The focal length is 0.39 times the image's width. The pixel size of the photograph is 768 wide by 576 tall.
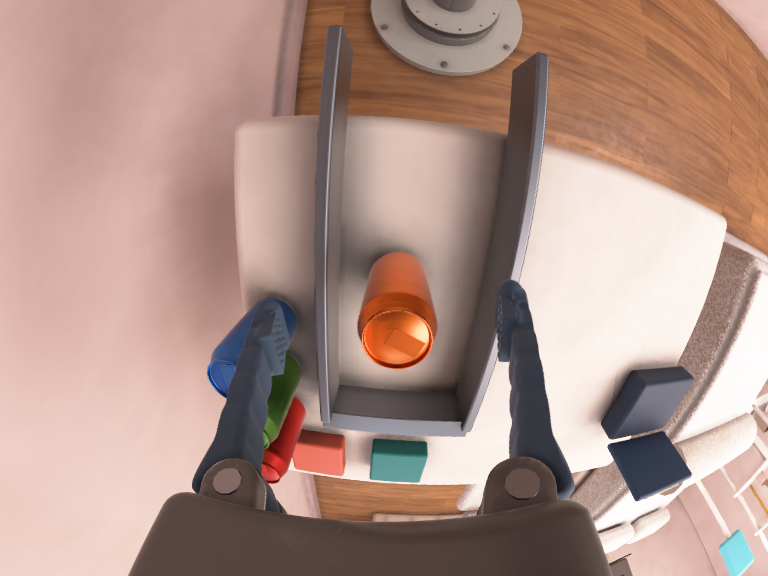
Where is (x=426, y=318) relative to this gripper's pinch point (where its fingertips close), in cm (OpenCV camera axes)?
(2.5, 0.5, 1.6)

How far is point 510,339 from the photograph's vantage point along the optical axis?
133mm

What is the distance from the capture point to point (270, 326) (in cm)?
14.8

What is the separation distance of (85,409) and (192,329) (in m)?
0.325

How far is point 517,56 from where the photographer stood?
797 mm

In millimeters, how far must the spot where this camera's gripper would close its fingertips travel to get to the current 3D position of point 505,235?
139

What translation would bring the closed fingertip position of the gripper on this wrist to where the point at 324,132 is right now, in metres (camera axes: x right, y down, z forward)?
(-0.046, -0.128, 0.022)

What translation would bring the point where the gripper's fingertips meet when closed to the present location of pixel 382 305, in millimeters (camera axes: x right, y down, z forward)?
(-3, -4, 16)

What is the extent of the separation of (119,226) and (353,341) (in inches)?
16.03

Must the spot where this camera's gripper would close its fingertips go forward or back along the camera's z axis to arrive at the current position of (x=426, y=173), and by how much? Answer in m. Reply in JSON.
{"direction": "forward", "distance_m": 0.086}

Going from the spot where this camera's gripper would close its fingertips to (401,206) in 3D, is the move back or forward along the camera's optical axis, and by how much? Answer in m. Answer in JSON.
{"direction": "forward", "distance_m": 0.100}

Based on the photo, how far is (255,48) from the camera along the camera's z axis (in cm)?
60.1

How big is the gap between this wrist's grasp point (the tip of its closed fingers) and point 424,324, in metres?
0.029

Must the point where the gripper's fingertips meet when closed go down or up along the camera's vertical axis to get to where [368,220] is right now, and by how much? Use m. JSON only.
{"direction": "up", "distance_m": 0.079}

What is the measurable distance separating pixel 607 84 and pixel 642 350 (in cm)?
114.1

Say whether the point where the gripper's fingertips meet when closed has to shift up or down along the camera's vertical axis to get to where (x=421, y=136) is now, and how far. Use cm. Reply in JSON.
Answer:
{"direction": "up", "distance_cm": 15.2}

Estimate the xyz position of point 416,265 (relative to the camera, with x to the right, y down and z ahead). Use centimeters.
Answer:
(2.8, -2.0, 26.1)

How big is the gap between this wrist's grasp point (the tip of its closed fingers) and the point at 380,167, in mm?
152

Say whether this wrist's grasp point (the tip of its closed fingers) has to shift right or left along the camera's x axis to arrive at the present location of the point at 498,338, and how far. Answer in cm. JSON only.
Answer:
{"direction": "right", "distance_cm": 5.5}

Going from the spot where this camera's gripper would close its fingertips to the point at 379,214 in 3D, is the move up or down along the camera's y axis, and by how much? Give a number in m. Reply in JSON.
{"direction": "up", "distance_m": 0.084}
